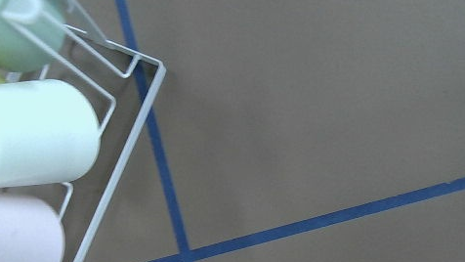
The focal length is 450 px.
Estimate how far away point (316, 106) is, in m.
0.406
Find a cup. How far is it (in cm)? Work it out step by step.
Pixel: (19, 133)
Edge pixels: (7, 84), (17, 185)
Size in pixels = √((17 - 7)² + (185 - 84)²) = 101 px
Actual size ≈ 6.4 cm
Distance from the camera = focal length · actual size / size in pixels = 450 · 6.4 / 101 = 28.5 cm
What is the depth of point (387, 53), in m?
0.407
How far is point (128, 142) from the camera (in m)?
0.410
